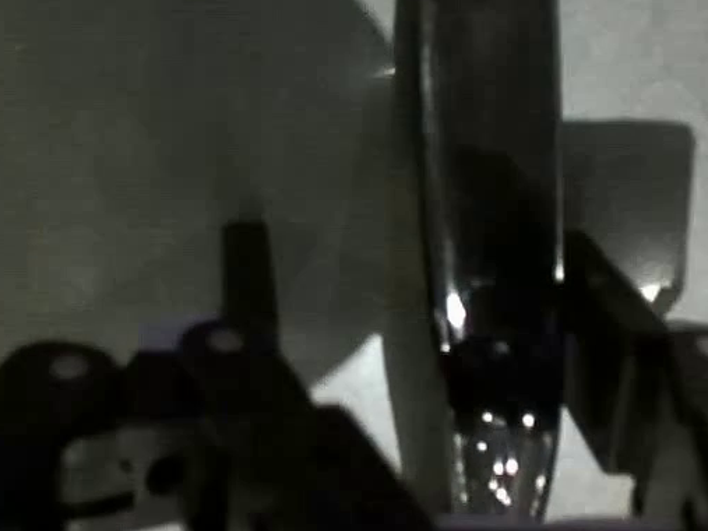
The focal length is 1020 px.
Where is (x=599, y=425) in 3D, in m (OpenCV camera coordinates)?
(0.034, 0.022, 0.153)

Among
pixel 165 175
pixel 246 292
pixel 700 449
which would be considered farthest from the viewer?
pixel 165 175

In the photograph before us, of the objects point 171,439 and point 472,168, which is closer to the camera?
point 171,439

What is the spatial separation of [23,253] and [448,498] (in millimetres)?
86

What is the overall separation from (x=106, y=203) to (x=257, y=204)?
2.5cm

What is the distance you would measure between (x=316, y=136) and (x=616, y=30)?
1.99 inches

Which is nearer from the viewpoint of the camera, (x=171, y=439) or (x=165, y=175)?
(x=171, y=439)

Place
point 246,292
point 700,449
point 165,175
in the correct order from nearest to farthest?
point 700,449, point 246,292, point 165,175

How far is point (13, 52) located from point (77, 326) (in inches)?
1.85

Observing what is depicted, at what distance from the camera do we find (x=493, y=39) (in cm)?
15.8

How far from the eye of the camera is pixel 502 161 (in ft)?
0.524

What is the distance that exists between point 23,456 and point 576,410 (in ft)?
0.302

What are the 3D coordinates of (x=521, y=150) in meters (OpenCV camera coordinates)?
(0.025, -0.018, 0.160)

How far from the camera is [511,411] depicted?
6.45 inches

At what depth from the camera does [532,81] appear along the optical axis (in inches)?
6.26

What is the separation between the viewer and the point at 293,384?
117mm

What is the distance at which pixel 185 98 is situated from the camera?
0.531 feet

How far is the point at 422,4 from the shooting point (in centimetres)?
15.9

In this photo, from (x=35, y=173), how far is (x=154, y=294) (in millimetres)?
28

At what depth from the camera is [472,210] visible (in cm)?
16.1

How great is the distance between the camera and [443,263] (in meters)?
0.163

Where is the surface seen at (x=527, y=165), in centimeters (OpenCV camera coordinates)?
(2.6, -1.5, 16.0)

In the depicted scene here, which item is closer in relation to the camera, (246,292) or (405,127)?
(246,292)
